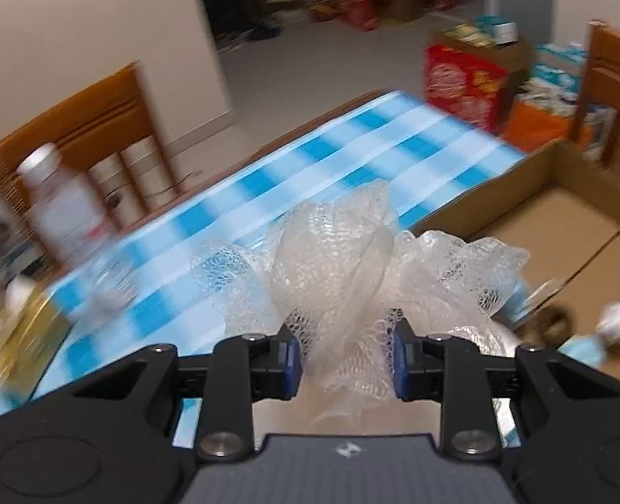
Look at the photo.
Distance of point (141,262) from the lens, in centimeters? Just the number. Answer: 56.6
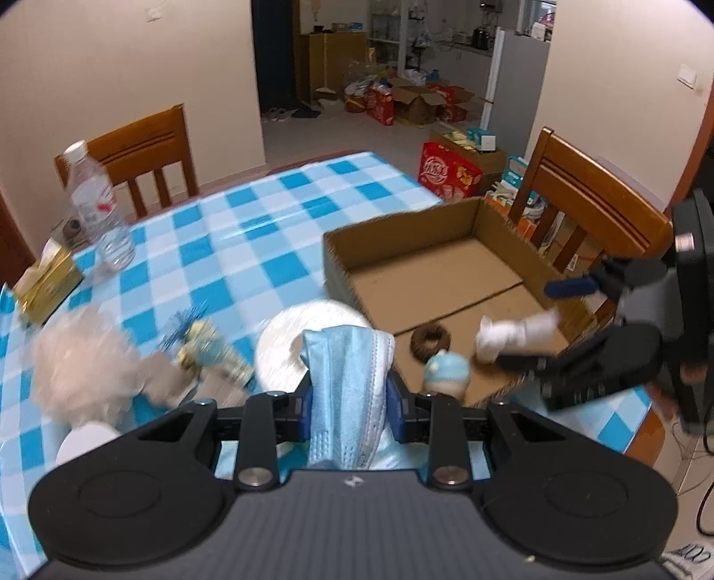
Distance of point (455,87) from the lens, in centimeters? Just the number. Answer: 313.3
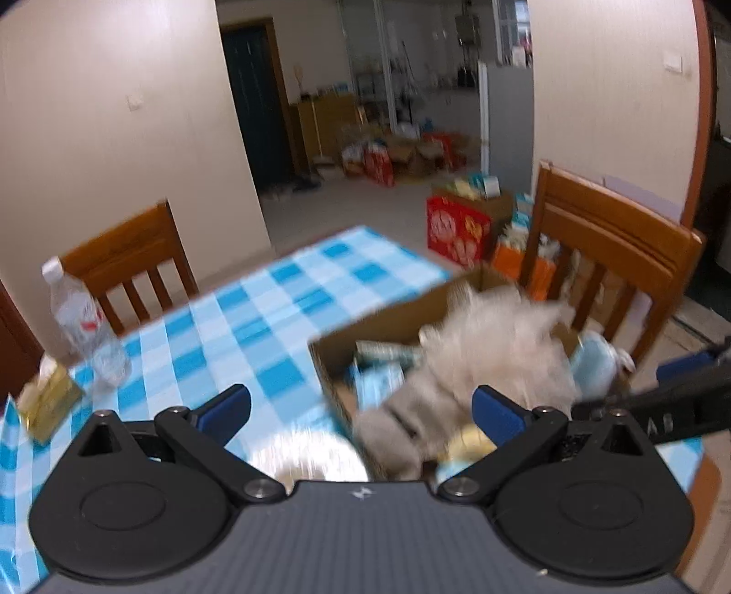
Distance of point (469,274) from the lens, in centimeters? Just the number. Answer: 43.3
